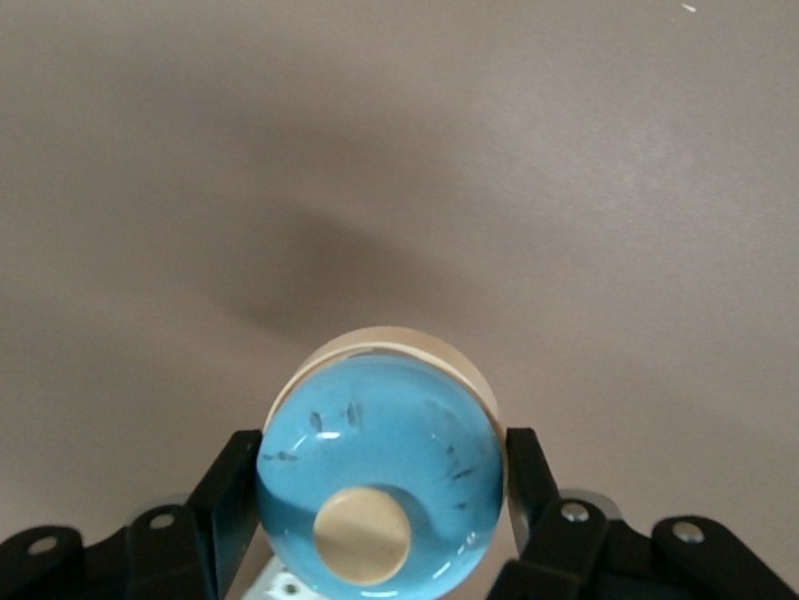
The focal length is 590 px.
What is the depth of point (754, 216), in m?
0.279
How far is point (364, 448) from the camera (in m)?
0.121
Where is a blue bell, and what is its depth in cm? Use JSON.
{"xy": [382, 472], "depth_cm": 11.9}
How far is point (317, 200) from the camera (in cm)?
29.0
